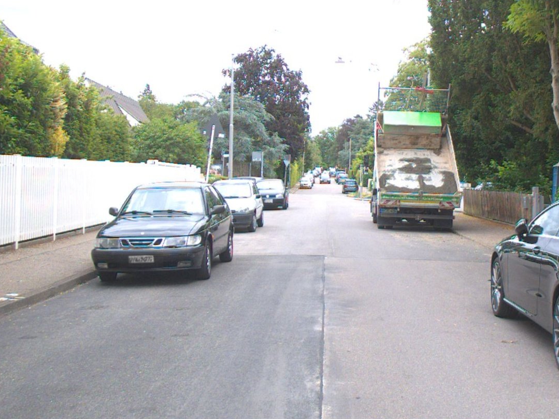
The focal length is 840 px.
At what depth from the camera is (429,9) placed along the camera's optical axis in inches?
1065

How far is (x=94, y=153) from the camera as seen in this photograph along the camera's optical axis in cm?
2135

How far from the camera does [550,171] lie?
2789 cm

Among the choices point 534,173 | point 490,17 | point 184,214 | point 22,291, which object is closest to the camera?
point 22,291

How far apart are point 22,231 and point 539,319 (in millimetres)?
10412

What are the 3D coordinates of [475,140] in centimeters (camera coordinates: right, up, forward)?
(768, 257, 3220)

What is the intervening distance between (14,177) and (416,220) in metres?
13.7

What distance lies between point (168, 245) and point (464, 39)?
657 inches

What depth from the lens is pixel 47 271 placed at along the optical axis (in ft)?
43.1

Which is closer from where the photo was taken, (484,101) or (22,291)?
(22,291)

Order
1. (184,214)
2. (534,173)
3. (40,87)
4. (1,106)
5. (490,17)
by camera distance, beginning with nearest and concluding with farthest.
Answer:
(184,214), (1,106), (40,87), (490,17), (534,173)

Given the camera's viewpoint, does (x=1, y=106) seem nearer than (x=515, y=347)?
No

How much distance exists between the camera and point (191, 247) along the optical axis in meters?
12.2

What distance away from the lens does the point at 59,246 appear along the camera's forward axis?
55.4 feet

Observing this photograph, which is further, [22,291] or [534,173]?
[534,173]

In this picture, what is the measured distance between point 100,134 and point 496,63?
37.1 feet

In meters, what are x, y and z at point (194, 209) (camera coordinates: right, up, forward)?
(-1.46, 0.00, 14.66)

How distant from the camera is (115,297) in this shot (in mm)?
11481

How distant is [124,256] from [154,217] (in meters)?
1.14

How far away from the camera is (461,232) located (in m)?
24.0

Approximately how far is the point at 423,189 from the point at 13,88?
1331 cm

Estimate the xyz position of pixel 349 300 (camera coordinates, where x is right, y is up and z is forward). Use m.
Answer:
(0.91, -1.11, 10.78)

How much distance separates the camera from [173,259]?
40.1 feet
